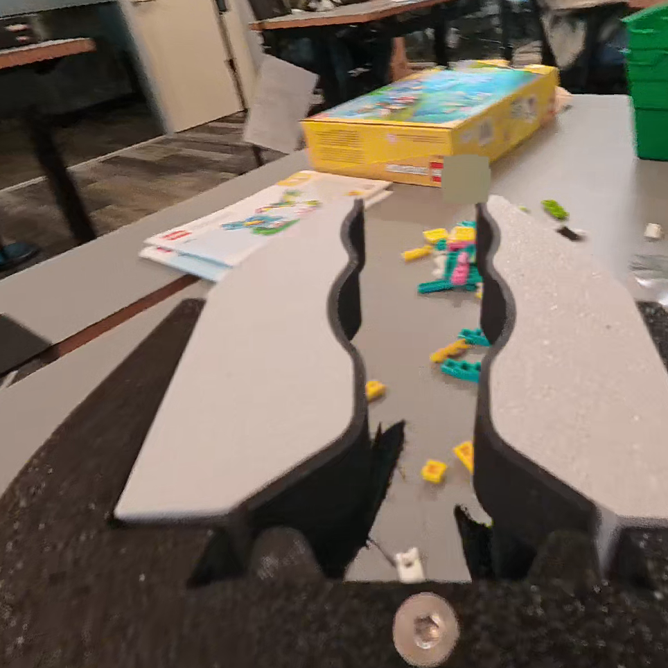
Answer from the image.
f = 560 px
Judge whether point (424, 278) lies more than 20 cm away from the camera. yes
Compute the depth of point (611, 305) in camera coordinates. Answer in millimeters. 87 mm
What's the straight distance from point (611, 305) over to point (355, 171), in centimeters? 52.1 cm
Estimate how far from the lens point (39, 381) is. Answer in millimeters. 381 mm
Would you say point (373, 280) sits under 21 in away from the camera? yes
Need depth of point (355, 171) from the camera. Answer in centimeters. 57.9 cm
